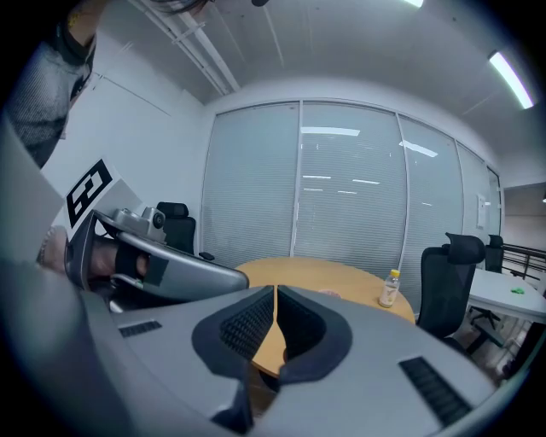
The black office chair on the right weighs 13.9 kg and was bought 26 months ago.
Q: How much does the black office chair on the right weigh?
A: 13.9 kg
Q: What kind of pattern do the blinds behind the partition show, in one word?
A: Stripes
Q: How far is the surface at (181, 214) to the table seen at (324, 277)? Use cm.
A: 145.1
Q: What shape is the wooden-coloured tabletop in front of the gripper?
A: Round, with a curved edge
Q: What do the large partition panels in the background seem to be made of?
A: They seem to be made of glass set in thin frames.
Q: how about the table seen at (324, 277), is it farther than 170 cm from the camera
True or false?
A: false
